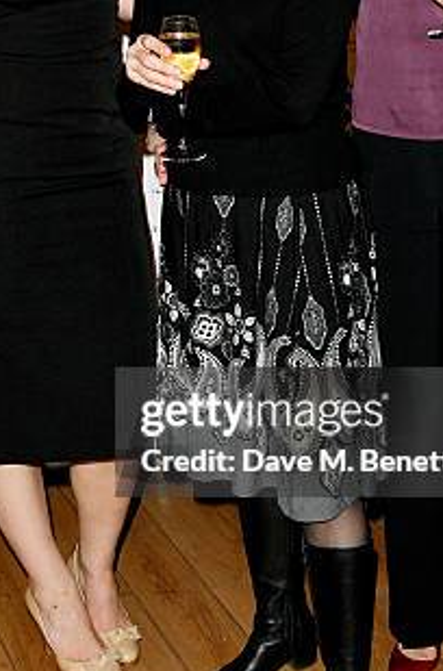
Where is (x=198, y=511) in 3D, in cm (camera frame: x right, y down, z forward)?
(-6, 44, 349)

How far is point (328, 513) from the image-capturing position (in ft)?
7.46

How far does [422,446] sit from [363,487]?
0.19 m

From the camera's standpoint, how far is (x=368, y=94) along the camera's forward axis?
7.47ft

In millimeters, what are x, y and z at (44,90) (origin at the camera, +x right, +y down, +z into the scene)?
(-313, -432, 2400)

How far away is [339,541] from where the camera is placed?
2310 millimetres

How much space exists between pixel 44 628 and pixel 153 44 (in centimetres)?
129

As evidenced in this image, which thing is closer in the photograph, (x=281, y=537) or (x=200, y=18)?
(x=200, y=18)

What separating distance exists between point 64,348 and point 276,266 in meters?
0.55

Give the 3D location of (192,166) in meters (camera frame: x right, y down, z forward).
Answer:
(-0.05, -0.28, 2.23)

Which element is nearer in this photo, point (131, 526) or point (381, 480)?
point (381, 480)

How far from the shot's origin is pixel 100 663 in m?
2.77

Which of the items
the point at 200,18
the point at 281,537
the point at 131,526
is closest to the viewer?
the point at 200,18

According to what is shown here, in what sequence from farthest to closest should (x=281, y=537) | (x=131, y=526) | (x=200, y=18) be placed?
(x=131, y=526), (x=281, y=537), (x=200, y=18)

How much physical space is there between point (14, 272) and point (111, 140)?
0.99 ft

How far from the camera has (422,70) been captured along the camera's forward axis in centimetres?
219

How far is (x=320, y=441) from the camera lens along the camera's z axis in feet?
7.42

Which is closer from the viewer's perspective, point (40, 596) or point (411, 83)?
point (411, 83)

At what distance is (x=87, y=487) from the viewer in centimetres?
277

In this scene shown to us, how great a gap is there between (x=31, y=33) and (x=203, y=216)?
471 millimetres

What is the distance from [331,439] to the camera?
226 cm

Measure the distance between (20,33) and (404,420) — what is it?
0.96m

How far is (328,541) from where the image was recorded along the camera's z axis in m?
2.31
